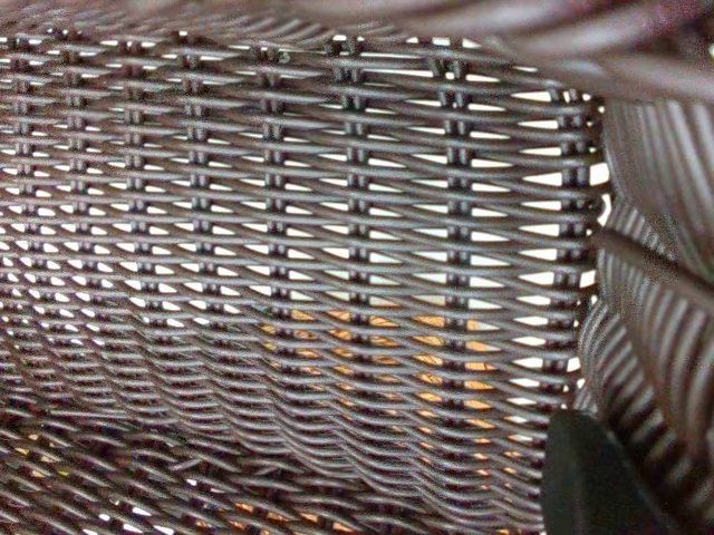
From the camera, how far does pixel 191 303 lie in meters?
0.222

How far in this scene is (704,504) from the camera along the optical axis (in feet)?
0.345

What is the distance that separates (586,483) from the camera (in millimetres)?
98

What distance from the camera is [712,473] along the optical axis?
0.104 metres

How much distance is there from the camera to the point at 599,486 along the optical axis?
0.097 metres

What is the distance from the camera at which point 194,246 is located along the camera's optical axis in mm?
215

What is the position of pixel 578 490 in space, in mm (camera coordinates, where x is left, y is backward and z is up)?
(-32, -96, -31)

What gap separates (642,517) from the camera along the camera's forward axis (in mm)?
90

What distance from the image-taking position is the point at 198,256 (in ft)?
0.710

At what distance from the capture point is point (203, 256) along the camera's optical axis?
0.709ft
